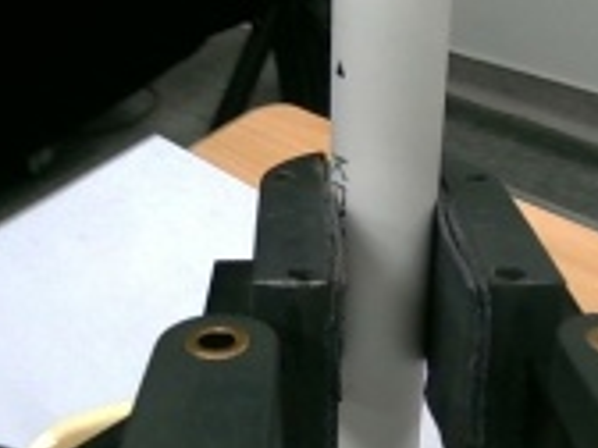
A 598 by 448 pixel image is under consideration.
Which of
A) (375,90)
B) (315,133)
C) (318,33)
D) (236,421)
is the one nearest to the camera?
(236,421)

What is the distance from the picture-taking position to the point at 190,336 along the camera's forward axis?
71 millimetres

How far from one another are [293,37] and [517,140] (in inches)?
18.94

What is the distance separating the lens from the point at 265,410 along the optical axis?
6.1 cm

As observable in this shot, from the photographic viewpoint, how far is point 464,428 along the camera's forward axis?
80 mm

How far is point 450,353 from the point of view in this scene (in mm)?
84

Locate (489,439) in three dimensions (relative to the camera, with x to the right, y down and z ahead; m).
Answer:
(0.019, 0.021, 0.078)

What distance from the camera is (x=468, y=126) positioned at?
156.5 centimetres

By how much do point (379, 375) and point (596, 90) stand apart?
4.826 ft

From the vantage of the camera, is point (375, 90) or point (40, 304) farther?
point (40, 304)

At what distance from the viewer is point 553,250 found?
1.296 ft

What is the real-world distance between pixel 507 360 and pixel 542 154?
1.459 metres

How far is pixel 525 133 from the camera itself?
1.519 metres

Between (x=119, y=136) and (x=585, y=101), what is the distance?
1.004 m

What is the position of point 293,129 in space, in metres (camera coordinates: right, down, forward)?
(-0.003, -0.065, 0.523)

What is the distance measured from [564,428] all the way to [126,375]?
0.987 ft

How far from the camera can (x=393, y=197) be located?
88 mm

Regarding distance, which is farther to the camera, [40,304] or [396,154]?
[40,304]

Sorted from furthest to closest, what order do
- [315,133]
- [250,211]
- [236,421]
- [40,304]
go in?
[315,133]
[250,211]
[40,304]
[236,421]

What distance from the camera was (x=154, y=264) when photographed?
0.406 metres

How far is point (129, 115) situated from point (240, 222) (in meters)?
1.469

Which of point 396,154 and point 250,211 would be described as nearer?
point 396,154

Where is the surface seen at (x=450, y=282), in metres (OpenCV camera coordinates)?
(0.016, 0.006, 0.084)
